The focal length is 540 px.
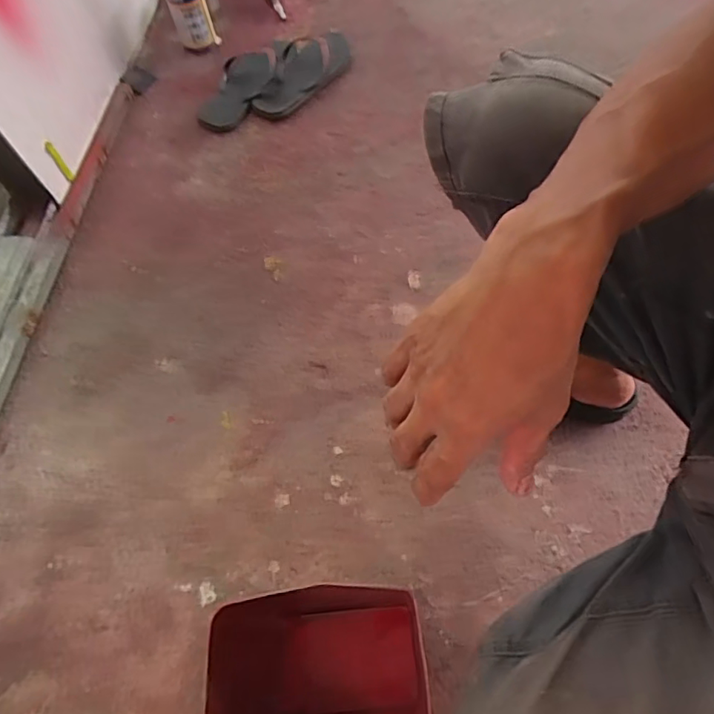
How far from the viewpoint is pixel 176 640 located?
64.3 centimetres

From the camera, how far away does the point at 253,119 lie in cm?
101.1

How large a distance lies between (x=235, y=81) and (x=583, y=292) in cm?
103.0

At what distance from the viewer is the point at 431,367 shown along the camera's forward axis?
0.949 ft

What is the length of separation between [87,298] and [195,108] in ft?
1.451

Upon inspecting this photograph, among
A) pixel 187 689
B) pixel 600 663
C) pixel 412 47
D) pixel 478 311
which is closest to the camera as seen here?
pixel 478 311

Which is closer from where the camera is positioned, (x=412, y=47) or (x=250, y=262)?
(x=250, y=262)

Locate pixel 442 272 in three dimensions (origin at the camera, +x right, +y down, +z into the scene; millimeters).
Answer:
(136, -135, 844)

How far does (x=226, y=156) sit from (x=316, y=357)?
43.6 cm

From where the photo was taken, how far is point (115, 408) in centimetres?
78.9

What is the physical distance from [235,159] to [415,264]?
0.390 metres

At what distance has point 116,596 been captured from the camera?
2.203ft

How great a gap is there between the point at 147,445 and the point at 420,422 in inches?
22.45

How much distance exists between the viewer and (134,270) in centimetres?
89.2

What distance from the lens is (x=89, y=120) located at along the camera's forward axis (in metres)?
0.971

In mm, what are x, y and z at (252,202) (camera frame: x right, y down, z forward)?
(-181, -269, 941)

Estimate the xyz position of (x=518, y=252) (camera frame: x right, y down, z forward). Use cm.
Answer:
(7.8, -5.1, 25.6)

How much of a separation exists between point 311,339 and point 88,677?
0.495 meters

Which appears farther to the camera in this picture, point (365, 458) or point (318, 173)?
point (318, 173)

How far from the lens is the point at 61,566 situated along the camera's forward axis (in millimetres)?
692

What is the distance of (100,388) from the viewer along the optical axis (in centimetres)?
80.6

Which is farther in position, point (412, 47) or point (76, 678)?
point (412, 47)

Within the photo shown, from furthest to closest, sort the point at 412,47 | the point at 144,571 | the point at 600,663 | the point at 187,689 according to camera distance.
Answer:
the point at 412,47
the point at 144,571
the point at 187,689
the point at 600,663
